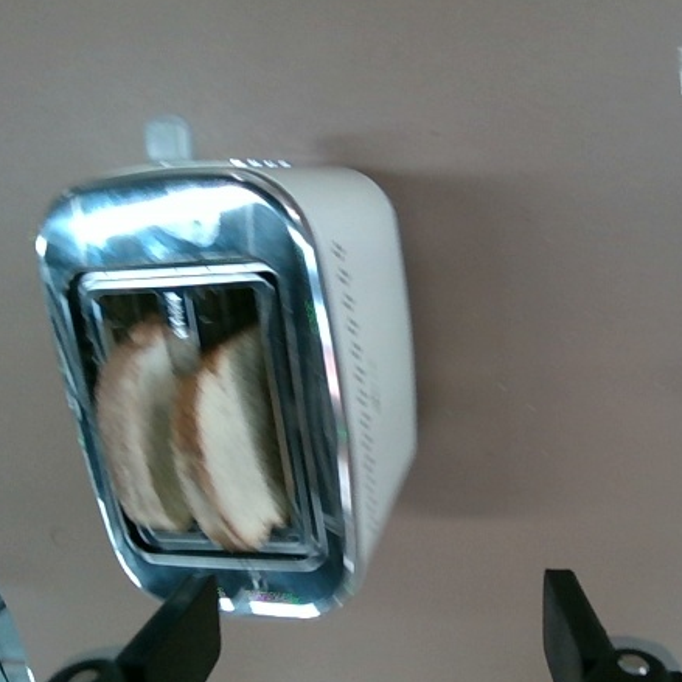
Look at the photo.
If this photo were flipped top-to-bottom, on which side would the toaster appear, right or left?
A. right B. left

B

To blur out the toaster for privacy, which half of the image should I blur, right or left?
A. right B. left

B

